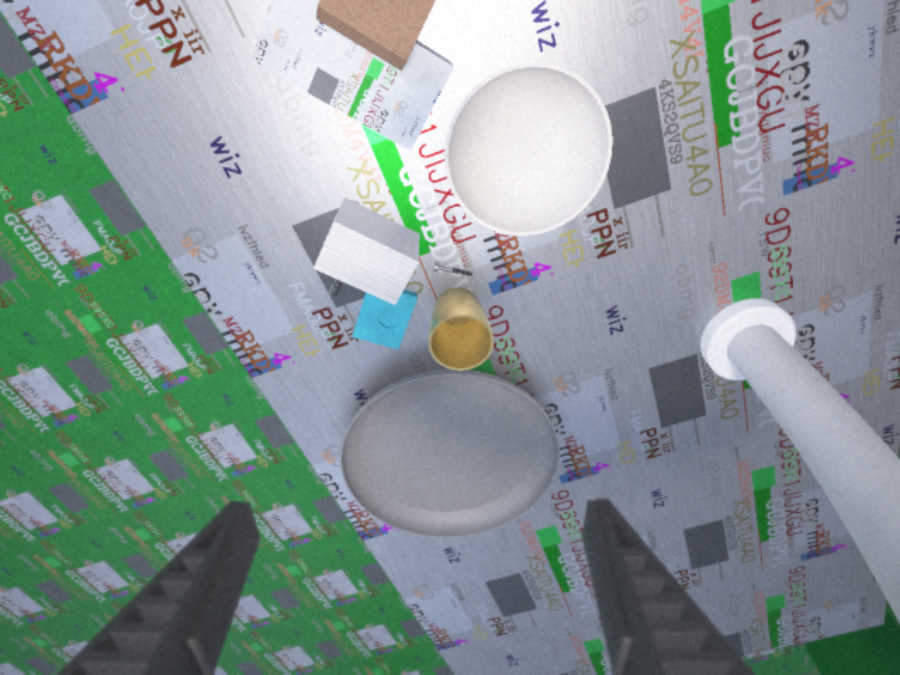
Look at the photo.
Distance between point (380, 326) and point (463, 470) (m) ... 0.219
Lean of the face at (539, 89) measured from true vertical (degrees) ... 48
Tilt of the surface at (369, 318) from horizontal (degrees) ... 0
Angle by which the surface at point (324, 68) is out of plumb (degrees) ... 90
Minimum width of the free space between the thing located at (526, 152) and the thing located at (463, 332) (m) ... 0.071
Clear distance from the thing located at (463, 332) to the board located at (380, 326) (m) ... 0.018
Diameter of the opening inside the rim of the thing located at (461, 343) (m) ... 0.054
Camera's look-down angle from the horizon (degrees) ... 59
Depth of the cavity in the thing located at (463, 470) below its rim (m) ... 0.024
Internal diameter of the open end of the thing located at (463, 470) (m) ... 0.243
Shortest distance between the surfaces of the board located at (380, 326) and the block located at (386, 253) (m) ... 0.014
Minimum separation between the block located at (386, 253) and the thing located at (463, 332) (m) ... 0.039
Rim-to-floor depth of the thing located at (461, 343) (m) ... 0.067
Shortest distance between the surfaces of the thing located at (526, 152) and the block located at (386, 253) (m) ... 0.053
